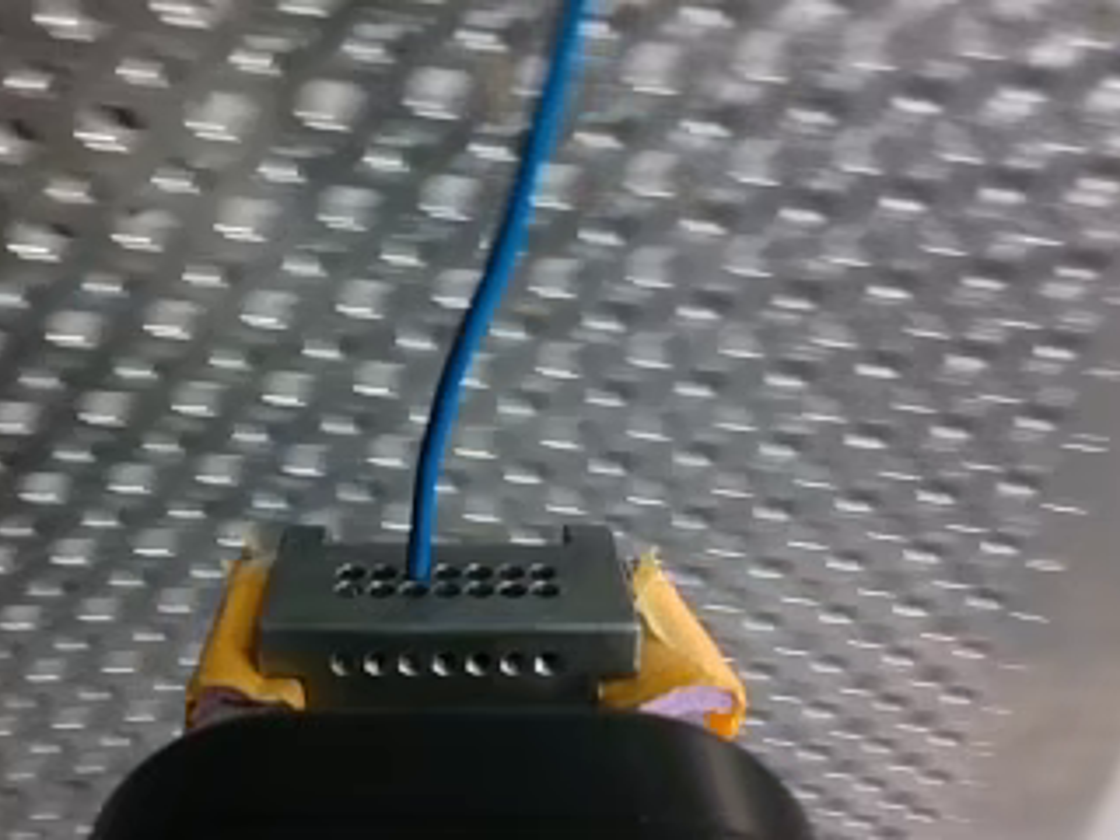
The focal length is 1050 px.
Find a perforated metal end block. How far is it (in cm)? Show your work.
Pixel: (509, 635)
Edges: (260, 619), (634, 614)
Size in the image = sqrt((634 - 260)**2 + (619 - 614)**2) = 374 px
Physical size ~ 4.0 cm
Depth = focal length * physical size / size in the image = 1050 * 4.0 / 374 = 11.2 cm
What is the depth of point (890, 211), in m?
0.21
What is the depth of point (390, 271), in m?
0.21
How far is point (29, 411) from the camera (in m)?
0.23
